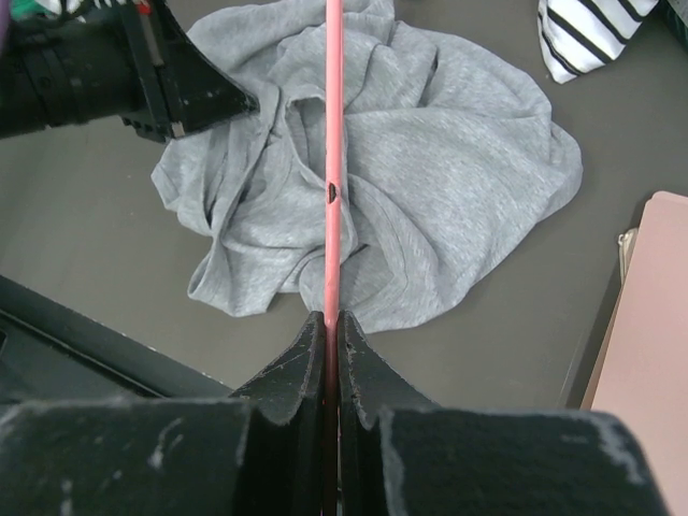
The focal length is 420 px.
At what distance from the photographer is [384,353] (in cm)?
32.9

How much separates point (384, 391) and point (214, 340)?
0.316m

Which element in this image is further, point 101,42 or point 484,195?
point 484,195

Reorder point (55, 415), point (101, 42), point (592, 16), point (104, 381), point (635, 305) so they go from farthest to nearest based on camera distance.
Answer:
point (104, 381) → point (592, 16) → point (635, 305) → point (101, 42) → point (55, 415)

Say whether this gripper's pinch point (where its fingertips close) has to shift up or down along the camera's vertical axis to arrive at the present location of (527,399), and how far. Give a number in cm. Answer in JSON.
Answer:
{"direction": "down", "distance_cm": 7.8}

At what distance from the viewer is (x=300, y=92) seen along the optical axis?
314 millimetres

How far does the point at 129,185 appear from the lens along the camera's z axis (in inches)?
16.46

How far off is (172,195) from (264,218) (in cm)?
10.5

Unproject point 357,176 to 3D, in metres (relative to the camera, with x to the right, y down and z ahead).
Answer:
(0.011, -0.066, 0.326)

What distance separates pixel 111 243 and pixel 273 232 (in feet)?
0.628

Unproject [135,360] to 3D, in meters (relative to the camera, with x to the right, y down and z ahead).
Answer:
(-0.194, 0.093, 0.391)

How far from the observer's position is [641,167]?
0.996 feet

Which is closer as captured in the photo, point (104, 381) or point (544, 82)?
point (544, 82)

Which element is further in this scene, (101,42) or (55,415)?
(101,42)

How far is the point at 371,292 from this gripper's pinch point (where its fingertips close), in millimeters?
181

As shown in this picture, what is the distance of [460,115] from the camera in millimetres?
300

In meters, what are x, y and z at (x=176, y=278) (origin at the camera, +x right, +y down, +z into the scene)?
(-0.154, 0.016, 0.388)

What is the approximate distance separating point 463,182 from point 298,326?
0.174 m

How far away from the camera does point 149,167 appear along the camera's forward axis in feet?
1.360

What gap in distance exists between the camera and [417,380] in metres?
0.320

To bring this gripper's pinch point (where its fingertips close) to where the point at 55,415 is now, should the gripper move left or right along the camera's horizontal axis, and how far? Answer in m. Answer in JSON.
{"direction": "left", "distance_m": 0.019}

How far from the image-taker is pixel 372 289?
0.328 m

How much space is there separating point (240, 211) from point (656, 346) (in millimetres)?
312

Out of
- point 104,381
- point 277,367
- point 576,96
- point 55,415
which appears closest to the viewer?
point 55,415

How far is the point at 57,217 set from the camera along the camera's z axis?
0.437 meters

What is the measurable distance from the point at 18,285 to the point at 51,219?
0.252 feet

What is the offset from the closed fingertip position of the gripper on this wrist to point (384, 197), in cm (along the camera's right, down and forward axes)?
(3.4, -6.9, 17.2)
